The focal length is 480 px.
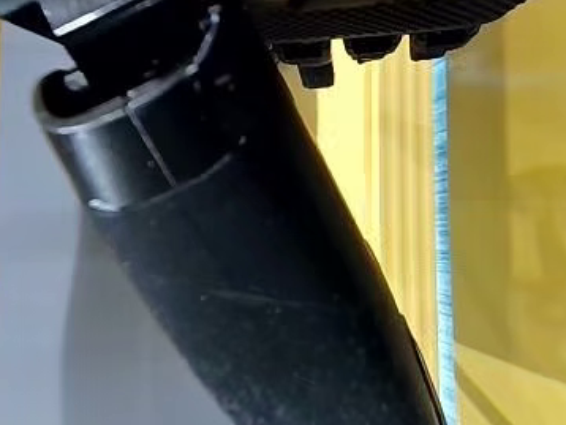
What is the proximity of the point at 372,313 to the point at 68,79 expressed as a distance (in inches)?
2.46

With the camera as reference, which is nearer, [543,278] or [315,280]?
[315,280]

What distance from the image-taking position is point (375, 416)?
0.096 m

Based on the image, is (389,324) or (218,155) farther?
(389,324)

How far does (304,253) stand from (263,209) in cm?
1.1

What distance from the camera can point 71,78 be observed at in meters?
0.068

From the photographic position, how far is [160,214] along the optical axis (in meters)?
0.070

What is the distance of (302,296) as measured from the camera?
0.262 ft

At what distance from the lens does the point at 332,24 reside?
0.267 feet

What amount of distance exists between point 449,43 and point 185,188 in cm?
7.5

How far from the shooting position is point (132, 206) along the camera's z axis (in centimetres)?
6.9

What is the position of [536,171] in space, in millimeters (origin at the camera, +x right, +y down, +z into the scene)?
(374, -62, 682)

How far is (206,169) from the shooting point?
0.221ft

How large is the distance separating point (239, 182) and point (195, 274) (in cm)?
1.7

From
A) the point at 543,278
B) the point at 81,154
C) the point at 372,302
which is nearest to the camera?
the point at 81,154

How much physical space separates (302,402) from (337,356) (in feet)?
0.039

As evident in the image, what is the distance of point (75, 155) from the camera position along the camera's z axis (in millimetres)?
66

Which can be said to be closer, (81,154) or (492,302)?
(81,154)

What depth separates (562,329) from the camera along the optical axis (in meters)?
0.660

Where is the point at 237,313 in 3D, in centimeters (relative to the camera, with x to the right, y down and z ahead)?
(-0.7, 1.6, 8.0)

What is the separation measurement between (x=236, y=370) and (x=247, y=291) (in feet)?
0.057

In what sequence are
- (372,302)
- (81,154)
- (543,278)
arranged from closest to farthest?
(81,154)
(372,302)
(543,278)

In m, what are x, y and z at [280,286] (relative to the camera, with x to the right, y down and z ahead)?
(0.000, 0.012, 0.078)
